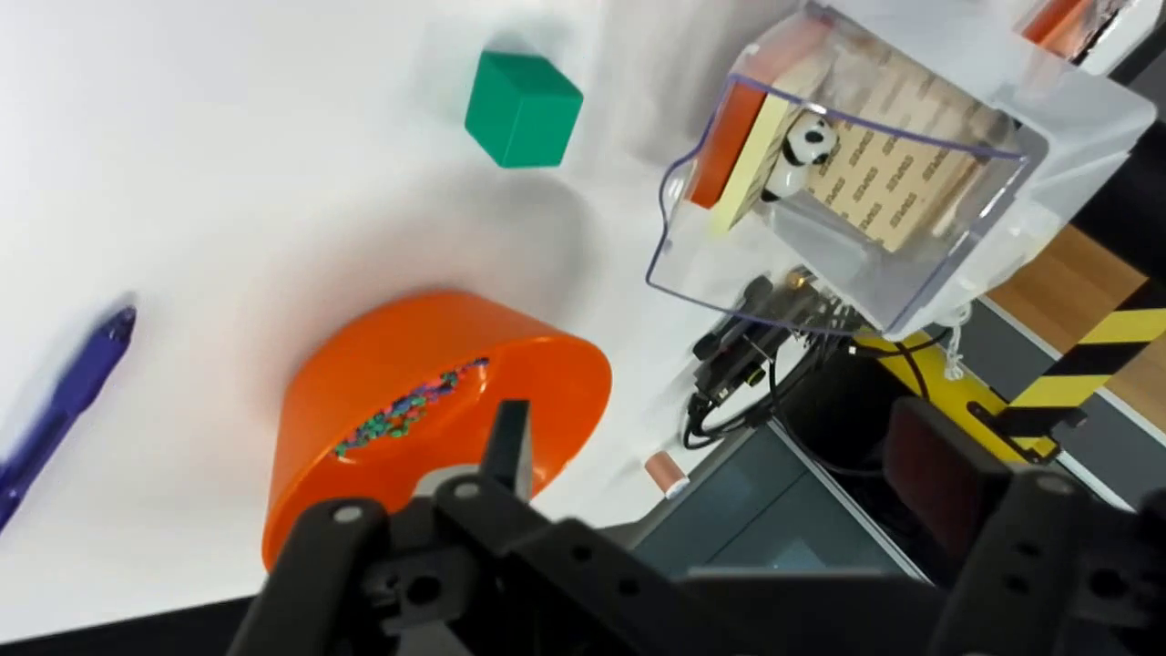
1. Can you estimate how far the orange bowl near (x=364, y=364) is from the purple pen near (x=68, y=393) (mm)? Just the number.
96
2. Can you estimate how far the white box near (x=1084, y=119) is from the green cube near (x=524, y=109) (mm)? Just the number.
248
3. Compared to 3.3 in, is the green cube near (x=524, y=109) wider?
No
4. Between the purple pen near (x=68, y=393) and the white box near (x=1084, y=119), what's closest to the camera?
purple pen
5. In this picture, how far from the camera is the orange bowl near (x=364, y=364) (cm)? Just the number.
26.6
